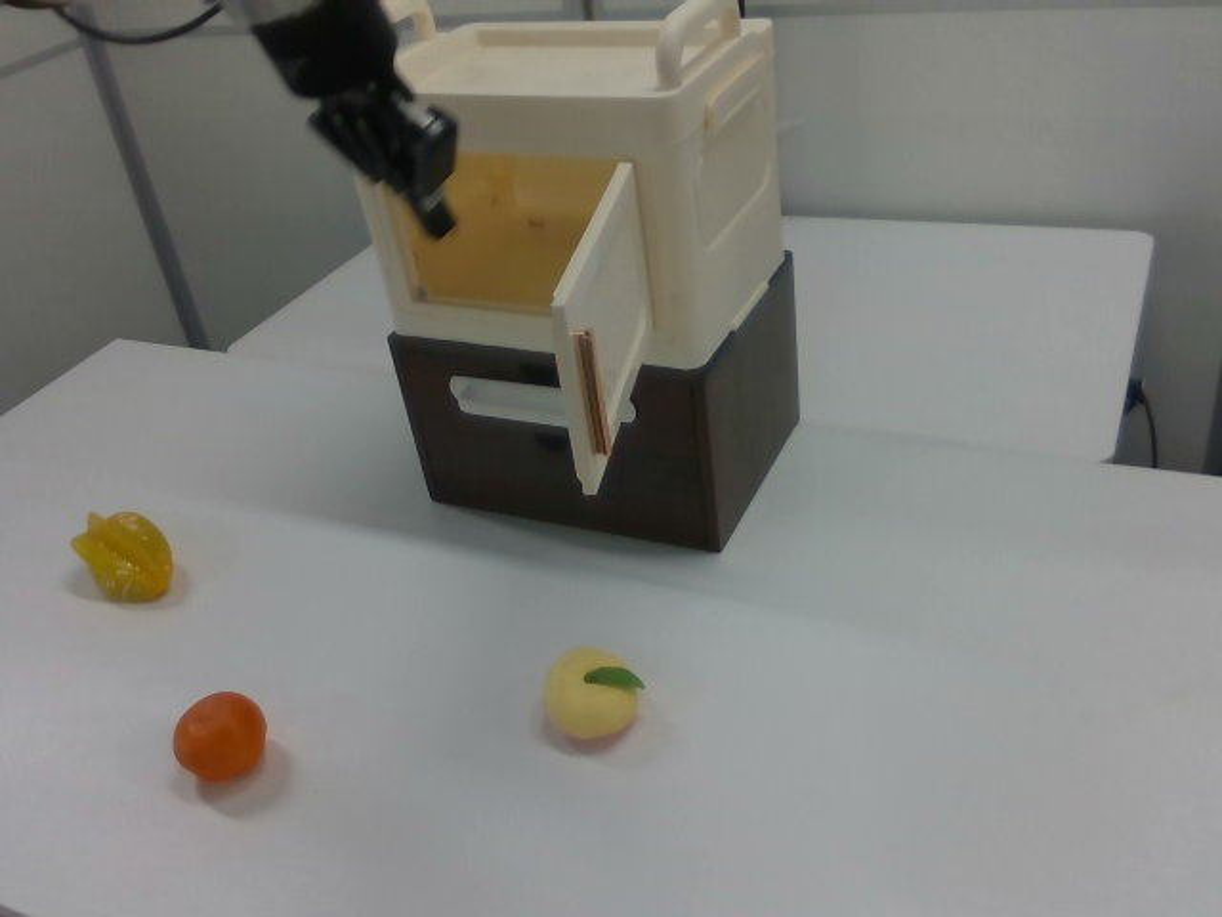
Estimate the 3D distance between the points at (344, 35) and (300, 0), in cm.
3.3
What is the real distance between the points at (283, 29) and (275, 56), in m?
0.016
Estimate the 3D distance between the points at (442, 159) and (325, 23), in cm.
10.5
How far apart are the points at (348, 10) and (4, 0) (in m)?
0.174
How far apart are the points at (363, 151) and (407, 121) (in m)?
0.053
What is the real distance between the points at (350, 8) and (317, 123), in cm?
12.0
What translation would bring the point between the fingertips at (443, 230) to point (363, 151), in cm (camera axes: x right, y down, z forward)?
-4.3, -3.9, -5.5
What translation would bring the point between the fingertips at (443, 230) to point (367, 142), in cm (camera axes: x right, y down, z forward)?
-4.1, -4.5, -5.5
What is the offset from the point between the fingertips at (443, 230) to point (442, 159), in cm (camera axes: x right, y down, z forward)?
1.0, -2.8, -7.7
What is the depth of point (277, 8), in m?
0.630
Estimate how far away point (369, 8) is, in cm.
66.3
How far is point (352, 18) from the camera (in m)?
0.654
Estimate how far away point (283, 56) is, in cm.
66.2
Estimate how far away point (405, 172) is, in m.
0.736
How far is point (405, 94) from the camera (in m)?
0.694
